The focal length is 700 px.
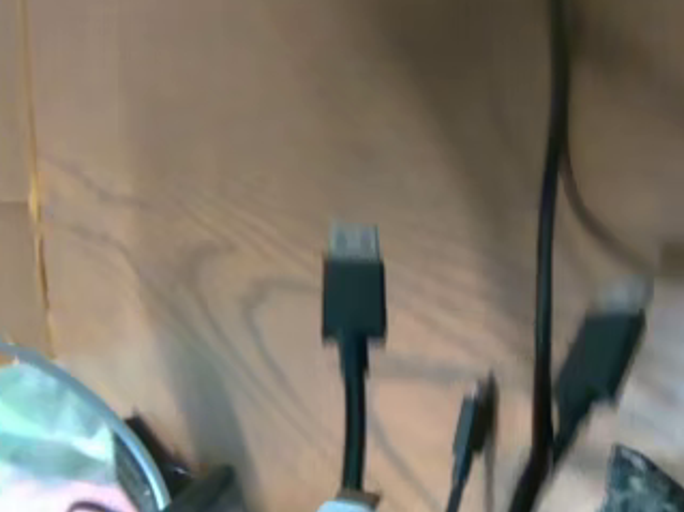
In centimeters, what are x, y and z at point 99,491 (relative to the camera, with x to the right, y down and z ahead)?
(-35.1, 34.6, 104.1)

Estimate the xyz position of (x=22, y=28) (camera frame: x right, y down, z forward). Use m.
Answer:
(-0.374, -0.268, 0.867)

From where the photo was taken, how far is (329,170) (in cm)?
31.8

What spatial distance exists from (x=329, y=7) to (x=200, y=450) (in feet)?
1.10

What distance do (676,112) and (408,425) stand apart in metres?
0.17

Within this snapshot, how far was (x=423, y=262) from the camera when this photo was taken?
26.6cm

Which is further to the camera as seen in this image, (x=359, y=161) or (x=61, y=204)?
(x=61, y=204)

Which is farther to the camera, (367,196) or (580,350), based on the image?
(367,196)

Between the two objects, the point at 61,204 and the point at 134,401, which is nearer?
the point at 134,401

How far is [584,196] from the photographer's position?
19.8cm

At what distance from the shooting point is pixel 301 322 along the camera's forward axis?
0.36 metres

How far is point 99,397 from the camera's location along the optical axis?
0.76 metres

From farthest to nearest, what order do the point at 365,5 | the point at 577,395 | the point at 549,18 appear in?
the point at 365,5, the point at 549,18, the point at 577,395

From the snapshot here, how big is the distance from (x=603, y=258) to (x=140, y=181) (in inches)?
17.08

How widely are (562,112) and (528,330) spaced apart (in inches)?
2.76

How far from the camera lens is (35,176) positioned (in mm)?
909

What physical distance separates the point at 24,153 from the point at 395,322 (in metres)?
0.75

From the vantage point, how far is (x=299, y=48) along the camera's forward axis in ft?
1.08

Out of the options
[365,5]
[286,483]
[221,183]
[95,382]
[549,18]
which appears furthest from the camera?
[95,382]

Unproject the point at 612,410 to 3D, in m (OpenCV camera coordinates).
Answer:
(0.079, 0.045, 0.196)

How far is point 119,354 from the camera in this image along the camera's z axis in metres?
0.68

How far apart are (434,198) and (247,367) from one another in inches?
8.14

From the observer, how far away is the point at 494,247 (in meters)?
0.23
